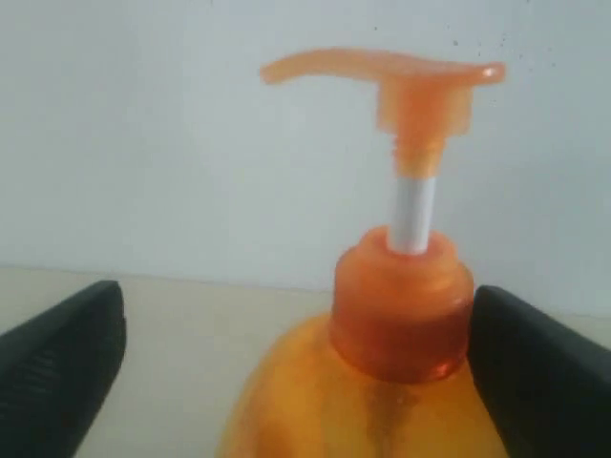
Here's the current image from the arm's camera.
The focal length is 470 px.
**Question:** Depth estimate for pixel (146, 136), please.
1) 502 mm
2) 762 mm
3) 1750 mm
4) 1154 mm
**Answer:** 1

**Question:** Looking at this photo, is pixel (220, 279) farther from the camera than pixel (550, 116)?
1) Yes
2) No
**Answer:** 1

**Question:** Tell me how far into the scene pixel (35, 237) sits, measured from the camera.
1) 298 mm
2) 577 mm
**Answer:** 2

